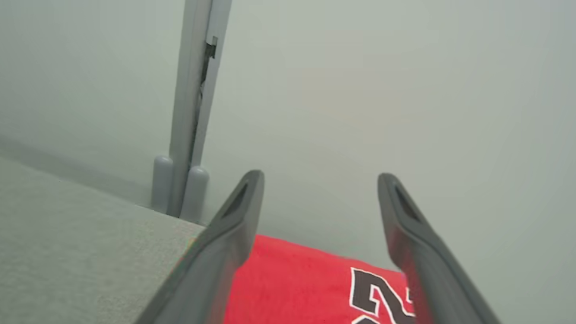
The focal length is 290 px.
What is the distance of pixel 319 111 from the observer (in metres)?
0.517

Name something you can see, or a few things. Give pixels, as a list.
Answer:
- garment [301,321]

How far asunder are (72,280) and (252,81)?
14.52 inches

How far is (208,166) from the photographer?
24.45 inches

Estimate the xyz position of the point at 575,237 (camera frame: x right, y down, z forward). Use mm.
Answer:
(632, 169, 555)

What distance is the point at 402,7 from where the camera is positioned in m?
0.412

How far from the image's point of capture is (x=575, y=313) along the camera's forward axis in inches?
24.71

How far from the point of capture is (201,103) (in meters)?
0.549

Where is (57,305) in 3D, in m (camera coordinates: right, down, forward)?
(-0.177, 0.110, 0.237)

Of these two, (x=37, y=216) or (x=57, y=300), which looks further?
(x=37, y=216)

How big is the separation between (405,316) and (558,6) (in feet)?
1.584

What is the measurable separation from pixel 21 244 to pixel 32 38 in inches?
17.35

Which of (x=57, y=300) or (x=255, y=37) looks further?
(x=255, y=37)

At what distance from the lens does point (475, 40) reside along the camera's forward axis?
16.27 inches

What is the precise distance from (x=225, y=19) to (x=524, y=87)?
49.8 cm

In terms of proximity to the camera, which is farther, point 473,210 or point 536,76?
point 473,210

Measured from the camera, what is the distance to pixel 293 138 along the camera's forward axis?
55.3cm

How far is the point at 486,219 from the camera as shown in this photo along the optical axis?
0.570m
